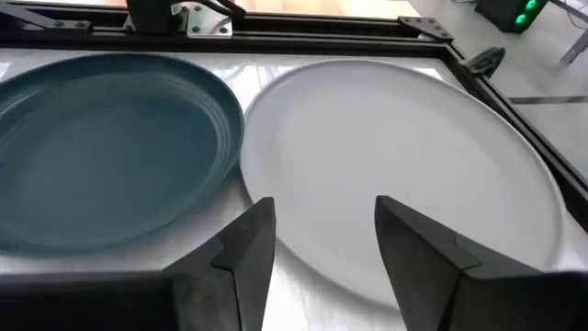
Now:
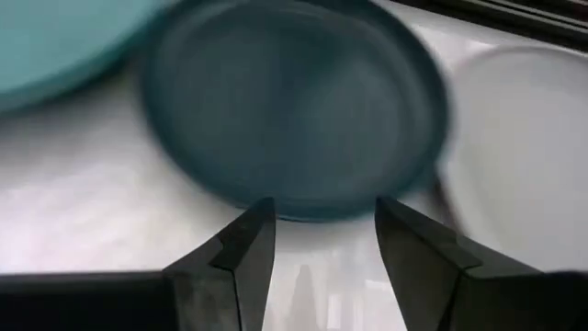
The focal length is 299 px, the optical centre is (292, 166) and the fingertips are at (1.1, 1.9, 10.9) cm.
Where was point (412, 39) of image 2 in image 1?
[214, 80]
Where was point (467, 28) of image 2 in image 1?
[271, 59]
